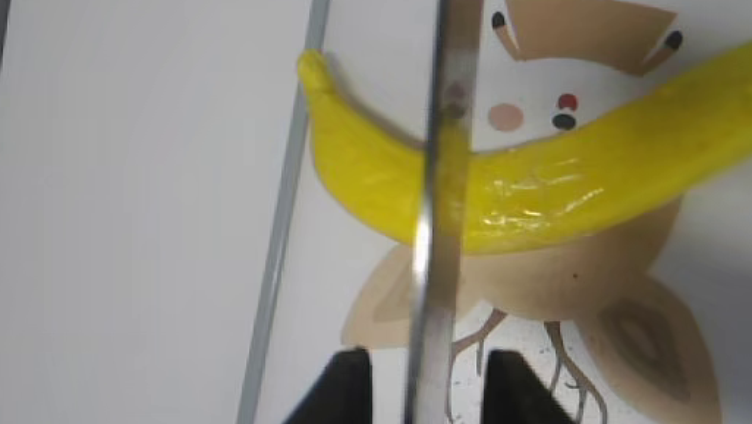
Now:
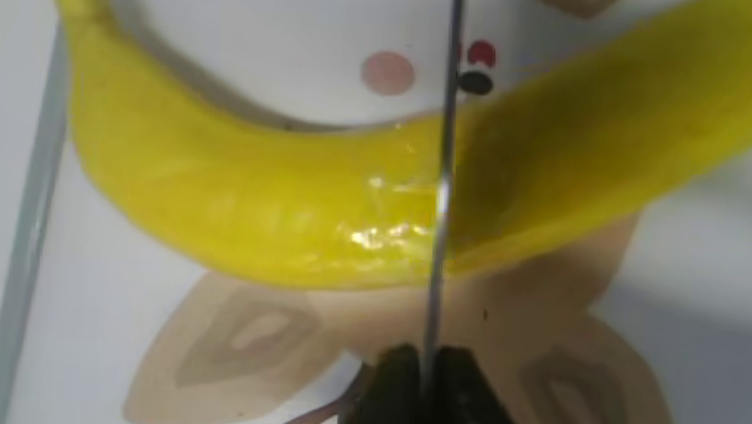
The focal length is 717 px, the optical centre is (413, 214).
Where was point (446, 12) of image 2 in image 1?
[544, 75]
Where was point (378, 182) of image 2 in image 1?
[500, 183]
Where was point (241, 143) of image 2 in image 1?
[416, 164]
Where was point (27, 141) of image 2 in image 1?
[278, 169]
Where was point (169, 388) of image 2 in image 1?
[368, 325]
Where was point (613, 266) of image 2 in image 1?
[662, 240]
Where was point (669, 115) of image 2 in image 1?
[680, 138]
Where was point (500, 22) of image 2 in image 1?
[580, 81]
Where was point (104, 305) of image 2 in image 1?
[327, 272]
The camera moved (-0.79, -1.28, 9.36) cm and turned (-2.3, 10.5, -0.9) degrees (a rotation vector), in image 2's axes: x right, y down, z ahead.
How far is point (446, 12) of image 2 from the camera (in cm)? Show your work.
Match in image 1: (544, 75)
Lens distortion: small
With the camera's turn undone = (544, 75) rotated by (2.3, -10.5, 0.9) degrees = (414, 48)
Disparity in y = 48 − 12 = 36 px
Pixels from centre = 48 − 214 = -166 px
Depth = (focal length × move down − pixels from centre × move ahead) ÷ disparity = (717 × (-1.28) − (-166) × 9.36) ÷ 36 = (-917.76 − (-1553.76)) ÷ 36 = 636 ÷ 36 = 17.7 cm
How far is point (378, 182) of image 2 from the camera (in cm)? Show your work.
Match in image 1: (500, 183)
Lens distortion: small
With the camera's turn undone = (500, 183) rotated by (2.3, -10.5, 0.9) degrees = (369, 155)
Disparity in y = 155 − 182 = -27 px
Pixels from centre = 155 − 214 = -59 px
Depth = (focal length × move down − pixels from centre × move ahead) ÷ disparity = (717 × (-1.28) − (-59) × 9.36) ÷ (-27) = (-917.76 − (-552.24)) ÷ (-27) = -365.52 ÷ (-27) = 13.5 cm
